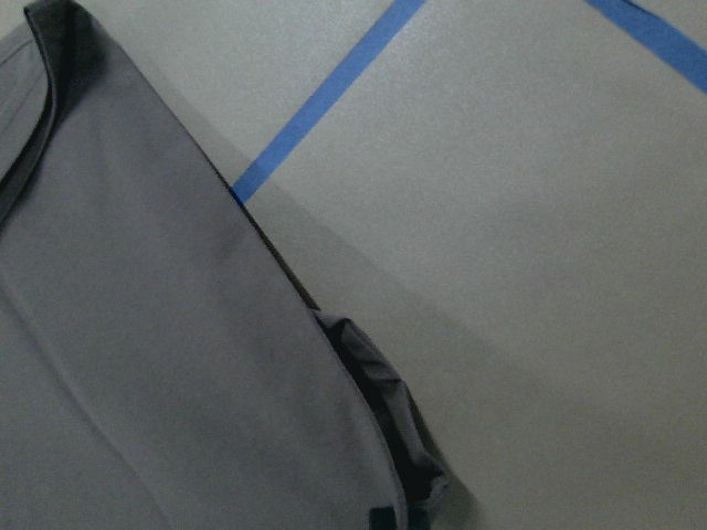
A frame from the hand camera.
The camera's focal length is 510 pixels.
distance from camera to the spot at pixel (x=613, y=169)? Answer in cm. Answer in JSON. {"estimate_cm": 16.9}
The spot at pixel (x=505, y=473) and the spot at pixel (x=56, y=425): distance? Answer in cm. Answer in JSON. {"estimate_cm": 20.0}
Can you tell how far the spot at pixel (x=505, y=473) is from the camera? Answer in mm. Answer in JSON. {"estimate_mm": 175}
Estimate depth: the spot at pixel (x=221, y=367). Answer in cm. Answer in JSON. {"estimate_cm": 21.0}
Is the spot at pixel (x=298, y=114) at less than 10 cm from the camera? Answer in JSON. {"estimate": false}
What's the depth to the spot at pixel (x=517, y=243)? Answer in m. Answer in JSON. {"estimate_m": 0.178}
